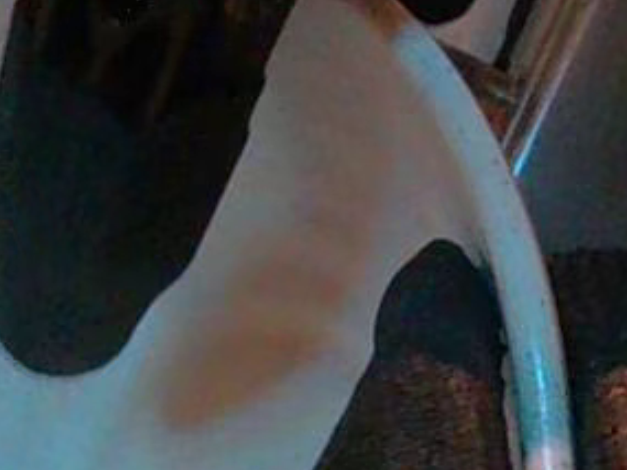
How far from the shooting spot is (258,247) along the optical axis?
0.15 meters

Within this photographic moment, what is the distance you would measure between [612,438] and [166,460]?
111 millimetres

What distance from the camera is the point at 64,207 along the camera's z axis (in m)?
0.13

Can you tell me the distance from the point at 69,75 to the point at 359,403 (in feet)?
0.19

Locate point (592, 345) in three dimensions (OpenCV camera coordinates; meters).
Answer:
(0.023, 0.009, 0.071)

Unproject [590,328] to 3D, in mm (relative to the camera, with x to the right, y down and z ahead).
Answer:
(23, 8, 73)

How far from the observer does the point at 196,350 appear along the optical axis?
0.16 meters

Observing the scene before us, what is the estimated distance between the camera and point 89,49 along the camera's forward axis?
4.08 inches

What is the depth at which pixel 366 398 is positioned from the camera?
2.83 inches

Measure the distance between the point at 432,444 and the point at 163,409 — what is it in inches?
4.15

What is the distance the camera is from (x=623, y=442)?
6.2cm

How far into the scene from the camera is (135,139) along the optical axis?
10.8cm

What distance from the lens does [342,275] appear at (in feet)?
0.45

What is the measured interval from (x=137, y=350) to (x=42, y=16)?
79 millimetres

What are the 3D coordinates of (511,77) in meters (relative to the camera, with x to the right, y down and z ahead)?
(0.106, -0.084, 0.467)

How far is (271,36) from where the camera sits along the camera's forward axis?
4.18 inches

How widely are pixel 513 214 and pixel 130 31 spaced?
4.9 centimetres

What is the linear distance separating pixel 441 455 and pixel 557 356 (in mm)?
13
